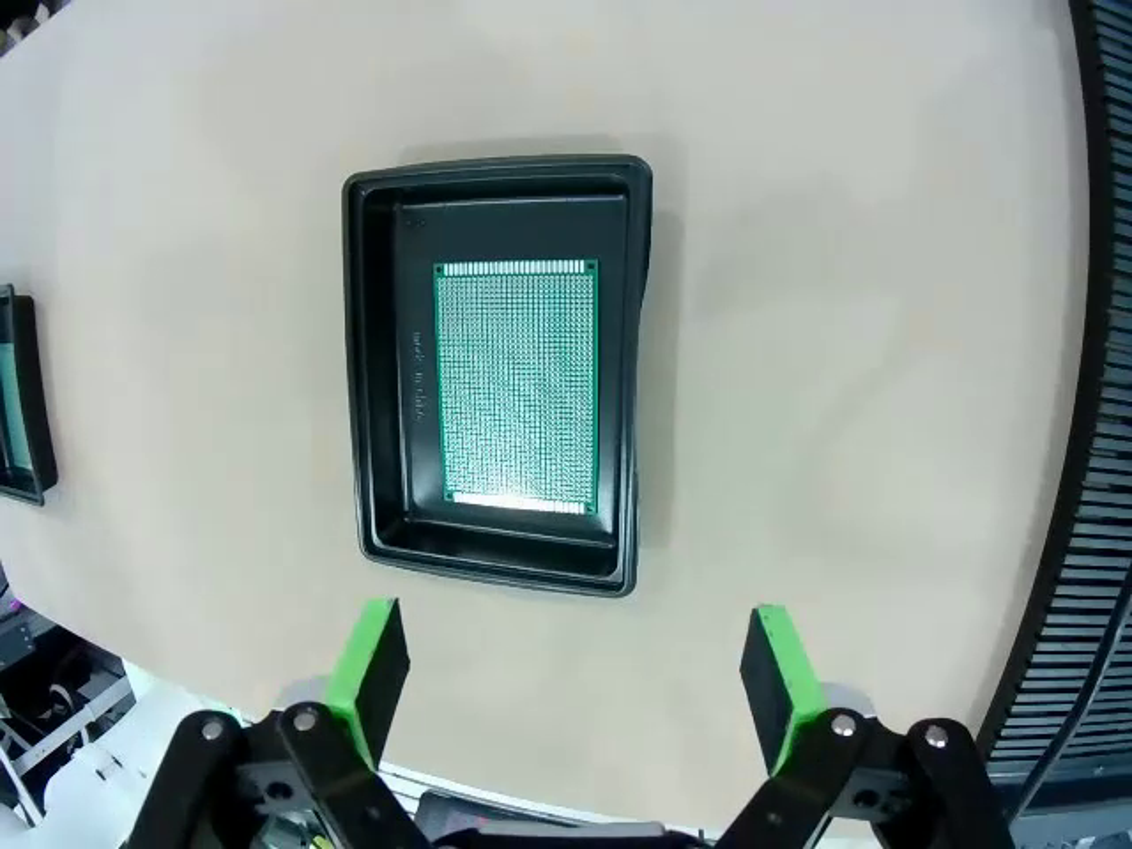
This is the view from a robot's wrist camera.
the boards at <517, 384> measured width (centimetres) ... 8
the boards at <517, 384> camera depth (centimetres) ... 30
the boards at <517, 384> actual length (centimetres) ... 12
